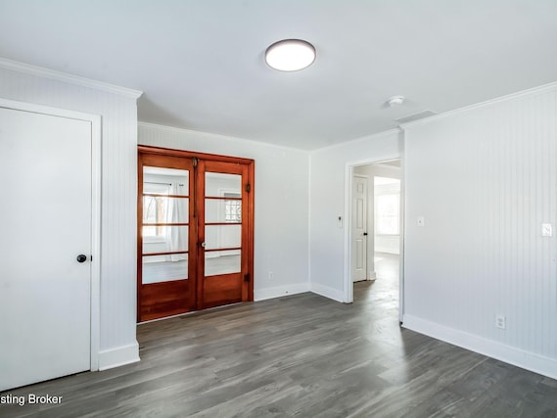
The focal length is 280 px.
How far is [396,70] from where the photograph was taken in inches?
91.8

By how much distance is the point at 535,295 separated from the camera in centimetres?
272

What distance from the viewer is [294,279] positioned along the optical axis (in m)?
5.09

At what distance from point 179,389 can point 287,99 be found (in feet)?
9.12

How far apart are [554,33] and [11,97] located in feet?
12.7

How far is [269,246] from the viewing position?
4787 mm

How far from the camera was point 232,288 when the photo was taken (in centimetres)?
442

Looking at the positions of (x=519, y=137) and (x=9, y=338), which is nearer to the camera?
(x=9, y=338)

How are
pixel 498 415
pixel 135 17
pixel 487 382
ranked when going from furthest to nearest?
pixel 487 382, pixel 498 415, pixel 135 17

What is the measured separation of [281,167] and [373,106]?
2.15 m

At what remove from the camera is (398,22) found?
1727mm

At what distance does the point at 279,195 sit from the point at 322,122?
1.64 m

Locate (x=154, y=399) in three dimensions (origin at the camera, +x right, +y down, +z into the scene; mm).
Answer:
(-952, 1455, 2124)

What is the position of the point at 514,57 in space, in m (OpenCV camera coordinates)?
(1.71, -1.10, 2.15)

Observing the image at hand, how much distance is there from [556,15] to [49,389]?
4.28 meters

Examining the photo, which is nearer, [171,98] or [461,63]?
[461,63]

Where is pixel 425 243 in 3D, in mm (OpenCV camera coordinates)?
(1776, 416, 3550)

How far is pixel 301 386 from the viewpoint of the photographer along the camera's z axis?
93.1 inches

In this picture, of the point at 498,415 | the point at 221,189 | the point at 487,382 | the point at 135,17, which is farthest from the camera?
the point at 221,189

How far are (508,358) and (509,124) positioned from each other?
2.26 metres

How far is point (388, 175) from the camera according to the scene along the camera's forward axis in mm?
7008

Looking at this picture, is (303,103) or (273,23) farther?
(303,103)

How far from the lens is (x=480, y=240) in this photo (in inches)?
121
